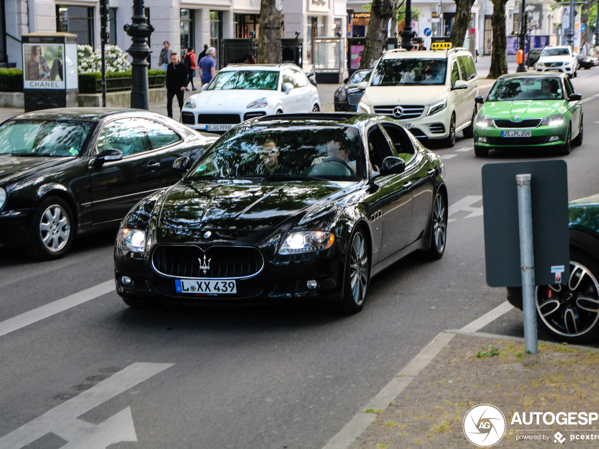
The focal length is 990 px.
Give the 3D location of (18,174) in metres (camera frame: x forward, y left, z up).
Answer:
(9.73, 2.77, 0.50)

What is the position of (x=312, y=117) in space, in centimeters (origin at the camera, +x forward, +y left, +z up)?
(871, -11, 94)

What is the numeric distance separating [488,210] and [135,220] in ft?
9.46

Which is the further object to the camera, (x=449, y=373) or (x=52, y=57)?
(x=52, y=57)

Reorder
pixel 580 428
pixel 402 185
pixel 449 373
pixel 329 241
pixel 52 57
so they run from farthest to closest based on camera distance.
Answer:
pixel 52 57 > pixel 402 185 > pixel 329 241 > pixel 449 373 > pixel 580 428

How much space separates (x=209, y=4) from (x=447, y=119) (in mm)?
30963

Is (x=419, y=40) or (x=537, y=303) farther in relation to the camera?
(x=419, y=40)

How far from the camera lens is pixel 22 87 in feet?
92.4

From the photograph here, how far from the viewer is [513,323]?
22.9 ft

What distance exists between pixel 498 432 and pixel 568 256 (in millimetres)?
1327

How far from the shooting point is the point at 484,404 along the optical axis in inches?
193

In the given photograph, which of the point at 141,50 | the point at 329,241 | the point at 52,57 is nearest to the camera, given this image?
the point at 329,241

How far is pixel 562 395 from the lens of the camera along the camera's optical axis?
5020mm

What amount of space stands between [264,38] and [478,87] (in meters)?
7.77

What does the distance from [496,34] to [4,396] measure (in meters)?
49.1

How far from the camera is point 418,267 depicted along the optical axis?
9.17 meters

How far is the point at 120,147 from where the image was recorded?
35.6 ft

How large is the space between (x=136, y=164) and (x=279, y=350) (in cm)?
501

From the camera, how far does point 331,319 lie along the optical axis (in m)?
7.22

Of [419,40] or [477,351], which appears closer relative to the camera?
[477,351]

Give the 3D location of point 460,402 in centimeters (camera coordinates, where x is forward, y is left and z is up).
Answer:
(495, -80, -89)

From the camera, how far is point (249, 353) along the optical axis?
635 centimetres

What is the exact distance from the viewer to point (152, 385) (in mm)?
5731
